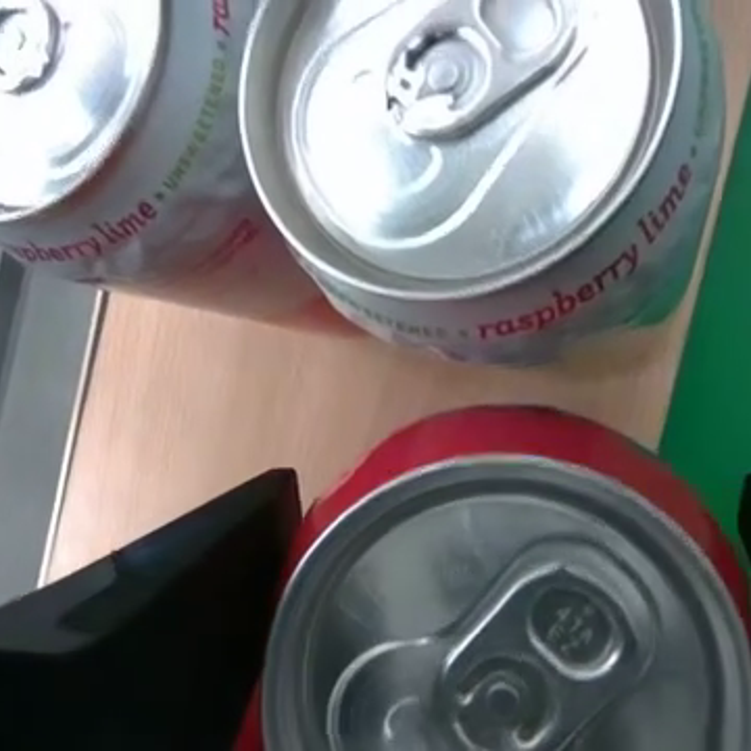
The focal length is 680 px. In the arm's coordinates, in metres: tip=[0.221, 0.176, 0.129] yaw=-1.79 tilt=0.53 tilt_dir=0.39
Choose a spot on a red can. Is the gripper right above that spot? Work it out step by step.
Red can: at (518, 603)
Going straight down, the gripper lands at: (523, 499)
Error right in the image ≈ 0.007 m
Error up in the image ≈ -0.009 m
Image right, in the arm's axes = (cos(yaw), sin(yaw)) = (cos(-1.79), sin(-1.79)) = (-0.217, -0.976)
Image up, in the arm's axes = (-sin(yaw), cos(yaw)) = (0.976, -0.217)
Move = error right · image right + error up · image up = 0.007 · (-0.217, -0.976) + (-0.009) · (0.976, -0.217) = (-0.010, -0.005) m
Goal = tip + move = (0.221, 0.176) + (-0.010, -0.005) = (0.211, 0.171) m
Distance to move = √((-0.010)² + (-0.005)²) = 0.011 m
Lined up (within 0.02 m)? 0.011 < 0.02, so yes
